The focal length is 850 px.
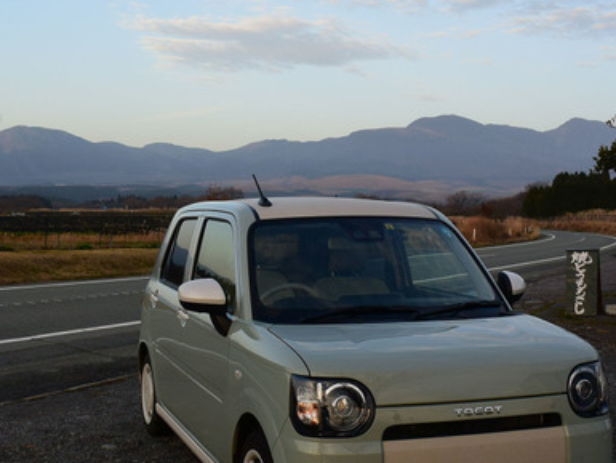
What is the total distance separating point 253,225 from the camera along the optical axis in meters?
5.15

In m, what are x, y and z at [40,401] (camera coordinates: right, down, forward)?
(-2.46, 1.56, 7.73)

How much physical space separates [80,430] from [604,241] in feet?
157

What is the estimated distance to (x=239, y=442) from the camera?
440 cm

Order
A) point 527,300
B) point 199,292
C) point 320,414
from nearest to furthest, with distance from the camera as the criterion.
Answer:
point 320,414, point 199,292, point 527,300

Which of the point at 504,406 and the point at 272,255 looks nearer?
the point at 504,406

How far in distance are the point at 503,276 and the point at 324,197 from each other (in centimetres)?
131

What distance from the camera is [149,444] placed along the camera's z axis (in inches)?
249

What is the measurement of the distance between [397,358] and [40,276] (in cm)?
2094

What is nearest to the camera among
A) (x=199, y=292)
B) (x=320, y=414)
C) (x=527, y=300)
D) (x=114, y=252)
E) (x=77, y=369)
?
(x=320, y=414)

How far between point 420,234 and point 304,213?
792 millimetres

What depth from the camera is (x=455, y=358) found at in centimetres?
387

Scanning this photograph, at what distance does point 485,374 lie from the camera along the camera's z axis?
381 cm

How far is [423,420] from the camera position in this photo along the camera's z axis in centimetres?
370

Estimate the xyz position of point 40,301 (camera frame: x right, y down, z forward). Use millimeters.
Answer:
(-5116, 1351, 16185)

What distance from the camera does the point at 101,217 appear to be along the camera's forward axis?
7816cm

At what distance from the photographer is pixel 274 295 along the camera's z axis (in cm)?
482

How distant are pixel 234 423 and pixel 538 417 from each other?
5.08ft

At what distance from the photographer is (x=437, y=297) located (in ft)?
16.8

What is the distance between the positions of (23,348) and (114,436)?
4831mm

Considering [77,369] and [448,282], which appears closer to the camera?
[448,282]

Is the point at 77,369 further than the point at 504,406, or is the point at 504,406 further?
the point at 77,369

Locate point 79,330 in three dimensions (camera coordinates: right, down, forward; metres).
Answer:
(-3.38, 1.47, 12.48)
